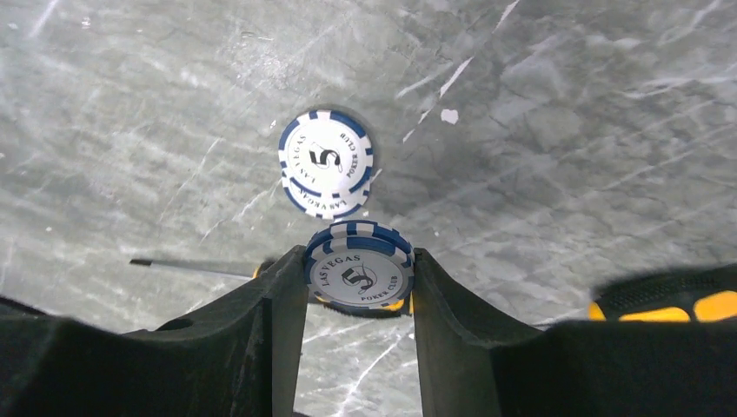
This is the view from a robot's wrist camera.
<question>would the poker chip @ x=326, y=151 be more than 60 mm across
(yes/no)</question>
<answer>no</answer>
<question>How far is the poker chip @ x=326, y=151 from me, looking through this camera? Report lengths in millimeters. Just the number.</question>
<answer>158</answer>
